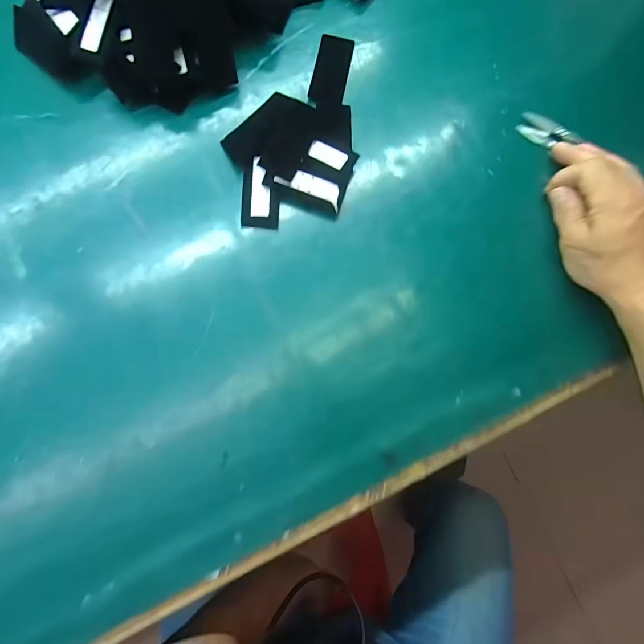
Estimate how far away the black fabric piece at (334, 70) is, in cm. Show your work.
Edge pixels: (337, 36), (321, 107)
Physical size: about 7.1 cm
Apparent size = sqrt((337 - 321)^2 + (107 - 36)^2) = 73 px
Focal length: about 350 px
Depth = focal length * physical size / apparent size = 350 * 7.1 / 73 = 34.0 cm
